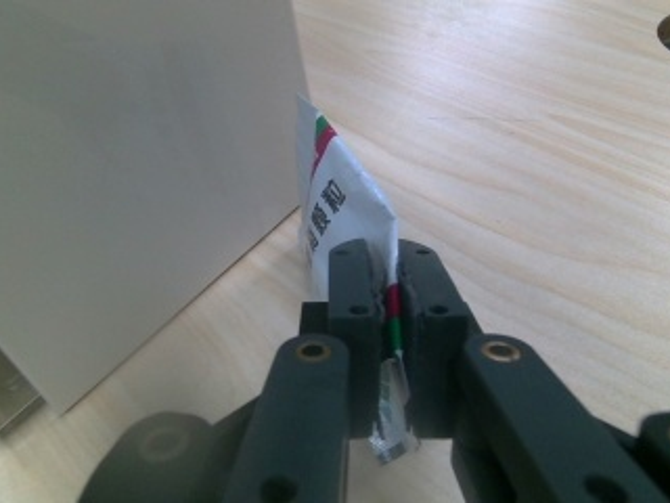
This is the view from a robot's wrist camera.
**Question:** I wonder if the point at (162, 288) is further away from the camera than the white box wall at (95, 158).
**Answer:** Yes.

